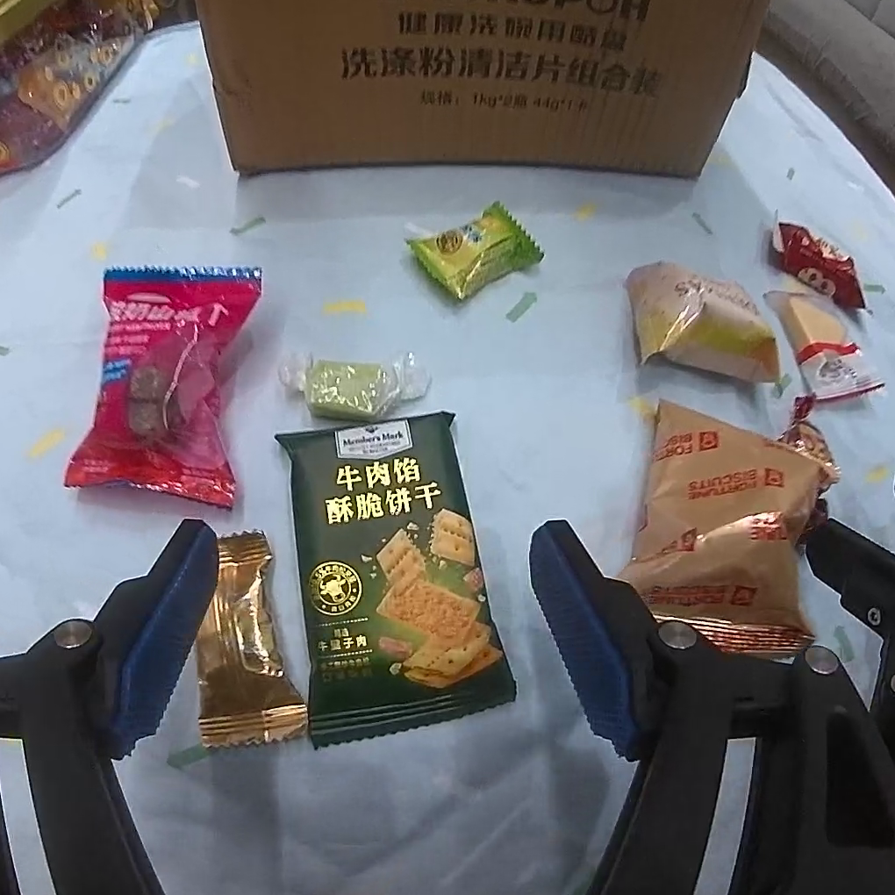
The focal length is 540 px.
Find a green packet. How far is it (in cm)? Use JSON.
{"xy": [401, 633], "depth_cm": 12.5}
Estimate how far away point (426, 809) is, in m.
0.106
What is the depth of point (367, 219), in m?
0.209
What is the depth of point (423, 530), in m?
0.136
